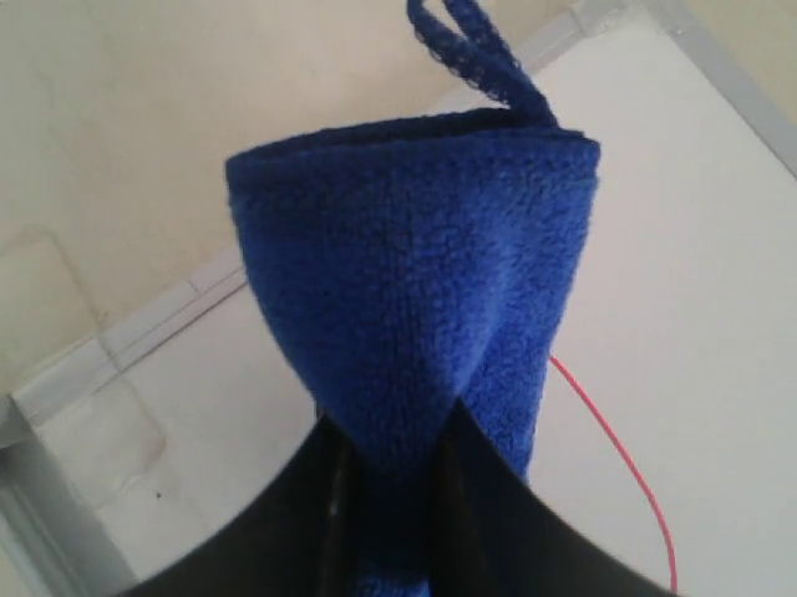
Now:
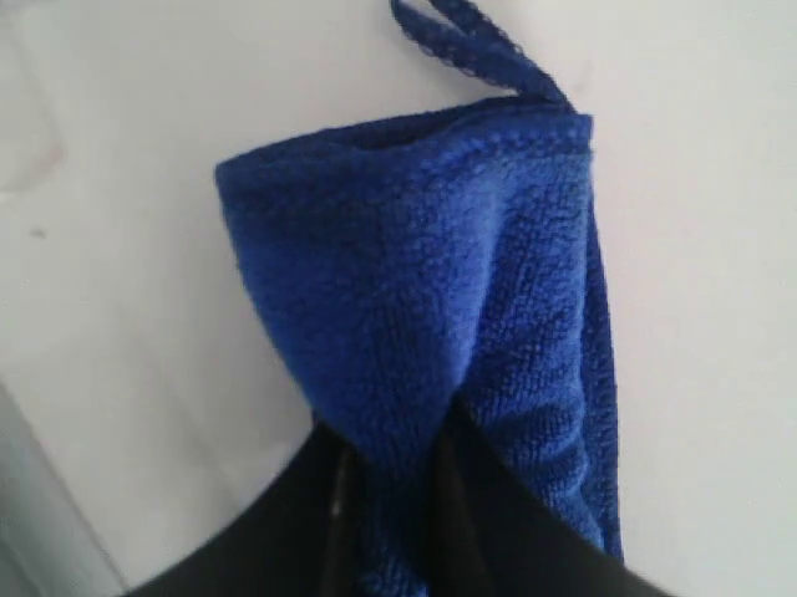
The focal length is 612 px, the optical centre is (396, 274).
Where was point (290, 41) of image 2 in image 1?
hidden
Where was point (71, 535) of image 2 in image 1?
out of view
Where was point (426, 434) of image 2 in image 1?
on the gripper
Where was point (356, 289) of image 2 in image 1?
moved
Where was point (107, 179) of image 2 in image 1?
[215, 454]
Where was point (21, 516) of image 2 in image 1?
out of view
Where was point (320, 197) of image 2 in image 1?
moved
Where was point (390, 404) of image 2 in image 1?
moved
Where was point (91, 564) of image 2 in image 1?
out of view
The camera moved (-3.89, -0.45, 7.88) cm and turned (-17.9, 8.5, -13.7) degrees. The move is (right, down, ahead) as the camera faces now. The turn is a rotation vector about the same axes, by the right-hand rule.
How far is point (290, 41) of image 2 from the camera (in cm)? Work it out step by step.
Same point in image 1: hidden, so can't triangulate
Estimated depth ~ 12.1 cm
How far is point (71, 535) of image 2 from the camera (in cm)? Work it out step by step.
Same point in image 1: out of view, so can't triangulate
Estimated depth ~ 12.5 cm
